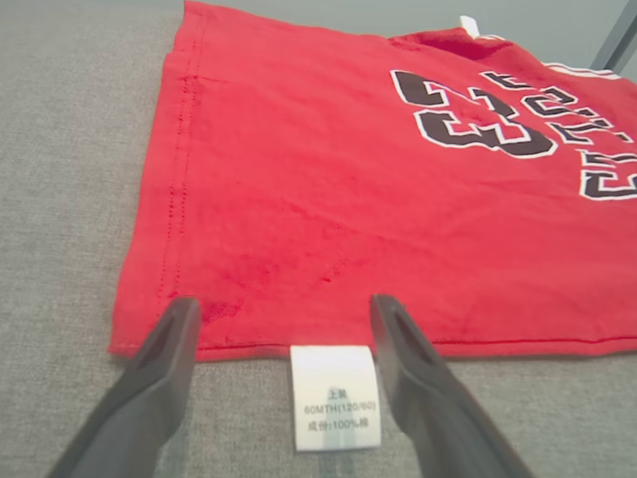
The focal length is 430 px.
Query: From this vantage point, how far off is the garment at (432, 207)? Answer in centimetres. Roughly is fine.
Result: Maybe 20 centimetres.
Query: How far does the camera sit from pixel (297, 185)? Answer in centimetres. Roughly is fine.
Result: That's 19 centimetres.
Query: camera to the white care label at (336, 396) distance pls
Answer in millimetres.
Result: The camera is 130 millimetres from the white care label at (336, 396).
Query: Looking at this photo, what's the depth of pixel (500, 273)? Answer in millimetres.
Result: About 177 millimetres.
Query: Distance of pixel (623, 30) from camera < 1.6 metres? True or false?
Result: True.
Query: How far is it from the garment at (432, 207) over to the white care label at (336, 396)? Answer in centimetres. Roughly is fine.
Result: My estimate is 10 centimetres.
